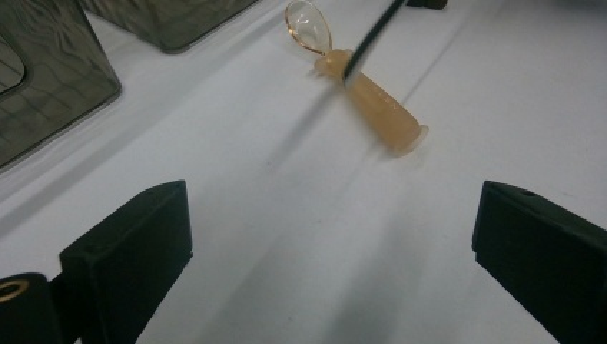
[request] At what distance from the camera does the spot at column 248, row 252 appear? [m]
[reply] 0.132 meters
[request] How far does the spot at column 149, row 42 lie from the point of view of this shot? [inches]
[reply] 7.9 inches
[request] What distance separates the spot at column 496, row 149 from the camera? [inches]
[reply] 6.8 inches
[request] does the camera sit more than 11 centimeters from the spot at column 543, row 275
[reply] nope
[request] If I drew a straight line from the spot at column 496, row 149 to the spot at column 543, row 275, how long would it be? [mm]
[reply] 127 millimeters
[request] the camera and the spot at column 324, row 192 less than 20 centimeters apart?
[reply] yep
